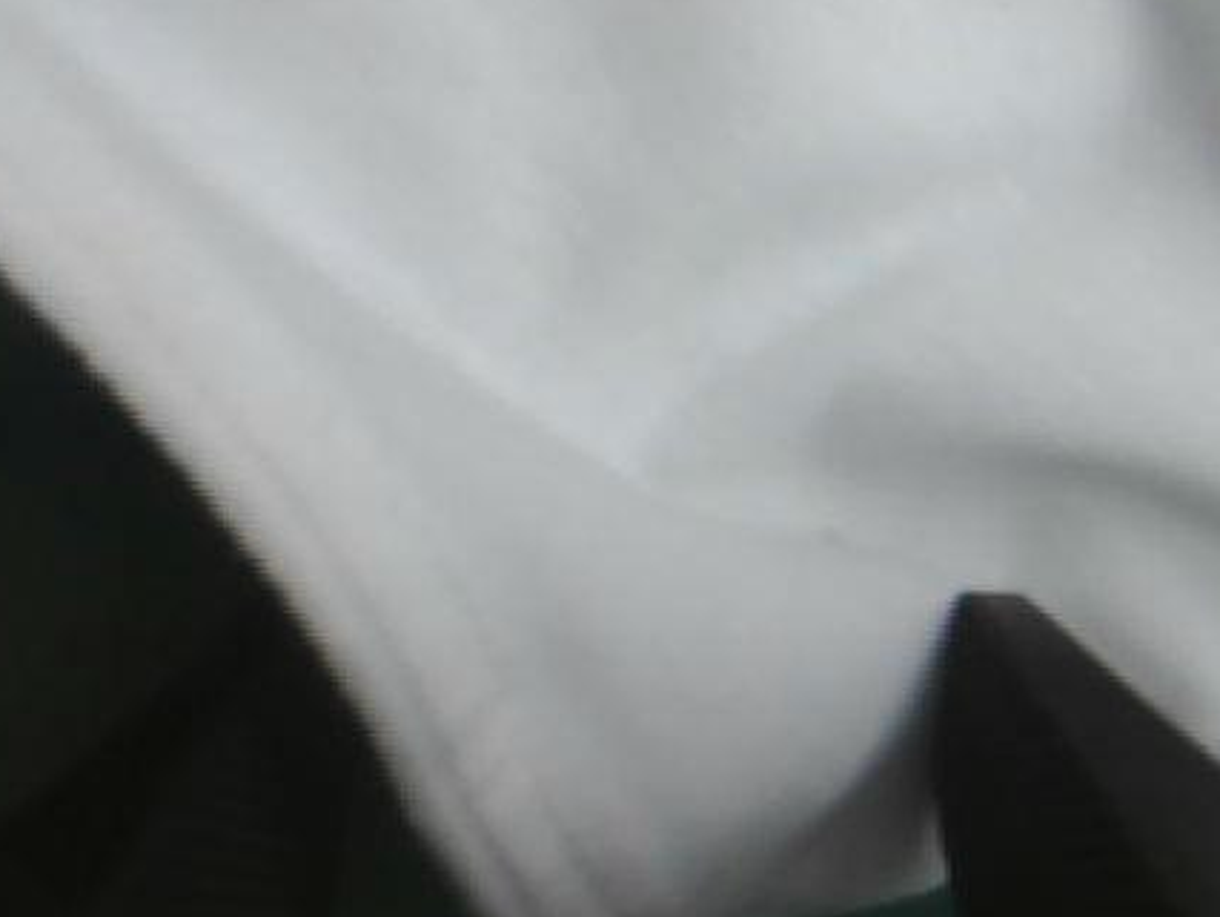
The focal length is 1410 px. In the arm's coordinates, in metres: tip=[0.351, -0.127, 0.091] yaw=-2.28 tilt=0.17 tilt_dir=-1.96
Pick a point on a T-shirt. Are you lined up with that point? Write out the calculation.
T-shirt: at (685, 190)
Spot straight below the gripper: (657, 694)
Gap right in the picture ≈ 0.003 m
Gap up in the picture ≈ 0.043 m
Picture right, in the arm's axes = (cos(yaw), sin(yaw)) = (cos(-2.28), sin(-2.28)) = (-0.651, -0.759)
Picture up, in the arm's axes = (-sin(yaw), cos(yaw)) = (0.759, -0.651)
Move = gap right × picture right + gap up × picture up = 0.003 × (-0.651, -0.759) + 0.043 × (0.759, -0.651) = (0.031, -0.030) m
Target = tip + move = (0.351, -0.127) + (0.031, -0.030) = (0.382, -0.157) m
Distance to move = √(0.031² + (-0.030)²) = 0.043 m
Lined up (within 0.02 m)? 0.043 ≥ 0.02, so no
